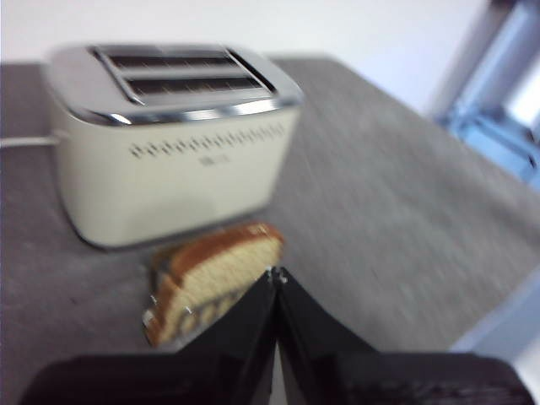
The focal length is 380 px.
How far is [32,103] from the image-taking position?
1.943 ft

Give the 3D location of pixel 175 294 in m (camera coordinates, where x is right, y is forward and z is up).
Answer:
(-0.079, 0.300, -0.072)

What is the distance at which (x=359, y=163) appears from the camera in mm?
705

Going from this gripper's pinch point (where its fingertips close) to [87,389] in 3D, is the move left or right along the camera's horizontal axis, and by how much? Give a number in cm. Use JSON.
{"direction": "left", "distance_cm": 2.5}

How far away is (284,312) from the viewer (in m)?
0.103

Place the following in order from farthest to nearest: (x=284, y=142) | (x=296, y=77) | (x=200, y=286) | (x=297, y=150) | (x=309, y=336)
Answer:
(x=296, y=77) > (x=297, y=150) > (x=284, y=142) > (x=200, y=286) > (x=309, y=336)

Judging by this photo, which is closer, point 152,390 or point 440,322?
point 152,390

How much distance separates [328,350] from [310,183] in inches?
21.51

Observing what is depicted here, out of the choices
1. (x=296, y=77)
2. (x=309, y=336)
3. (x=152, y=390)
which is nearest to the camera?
(x=152, y=390)

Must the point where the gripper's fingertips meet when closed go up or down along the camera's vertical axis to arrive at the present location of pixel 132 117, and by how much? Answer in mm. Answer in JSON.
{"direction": "up", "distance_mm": 97}

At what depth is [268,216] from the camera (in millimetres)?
537

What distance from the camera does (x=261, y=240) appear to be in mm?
304

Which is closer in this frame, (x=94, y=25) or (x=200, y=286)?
(x=200, y=286)

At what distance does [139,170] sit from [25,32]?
511 mm

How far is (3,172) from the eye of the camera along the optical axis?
473mm

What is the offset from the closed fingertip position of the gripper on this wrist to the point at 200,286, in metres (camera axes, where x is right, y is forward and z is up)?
(-0.061, 0.178, -0.041)

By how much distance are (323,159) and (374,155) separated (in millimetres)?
120

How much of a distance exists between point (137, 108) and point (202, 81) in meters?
0.093

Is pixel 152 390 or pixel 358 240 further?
pixel 358 240

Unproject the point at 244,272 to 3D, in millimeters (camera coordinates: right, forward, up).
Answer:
(-28, 332, -60)

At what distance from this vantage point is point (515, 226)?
2.204 ft

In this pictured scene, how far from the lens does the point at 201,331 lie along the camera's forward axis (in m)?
0.385

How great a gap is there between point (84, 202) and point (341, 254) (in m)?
0.316

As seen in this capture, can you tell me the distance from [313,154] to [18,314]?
491 millimetres

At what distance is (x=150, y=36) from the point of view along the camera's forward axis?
0.800 metres

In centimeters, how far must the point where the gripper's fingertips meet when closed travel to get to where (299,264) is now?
35.6

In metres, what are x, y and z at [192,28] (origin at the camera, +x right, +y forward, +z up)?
(-0.183, 0.843, 0.383)
